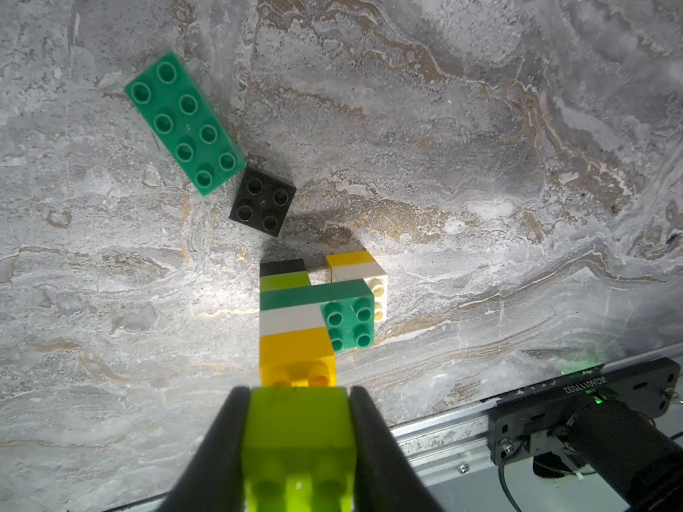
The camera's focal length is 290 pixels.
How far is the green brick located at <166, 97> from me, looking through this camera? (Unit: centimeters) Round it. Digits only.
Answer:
15
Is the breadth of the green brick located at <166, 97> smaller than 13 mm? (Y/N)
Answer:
N.
